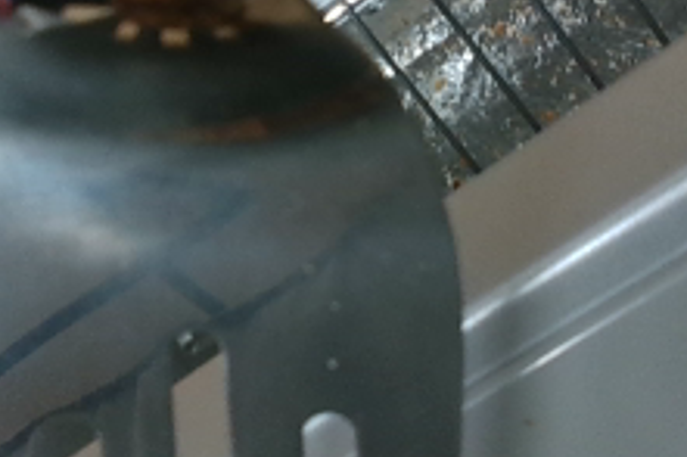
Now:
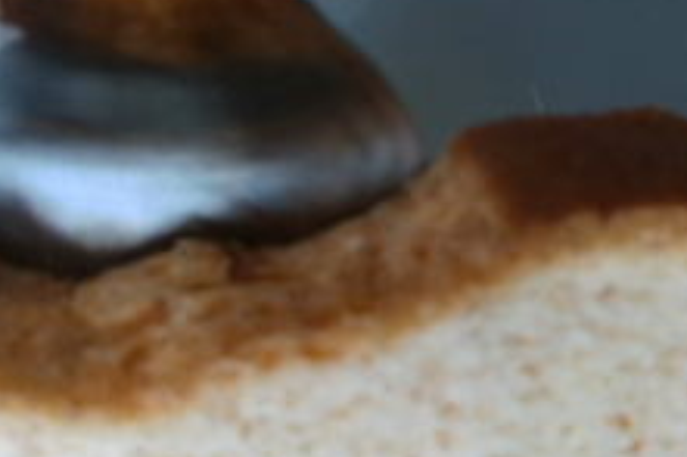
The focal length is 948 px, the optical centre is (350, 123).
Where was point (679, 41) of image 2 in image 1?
out of view
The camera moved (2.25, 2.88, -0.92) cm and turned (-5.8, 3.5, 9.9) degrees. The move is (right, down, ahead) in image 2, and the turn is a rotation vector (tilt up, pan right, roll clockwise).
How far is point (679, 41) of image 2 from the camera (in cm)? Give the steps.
Match in image 1: out of view, so can't triangulate
Estimated depth ≈ 14.3 cm
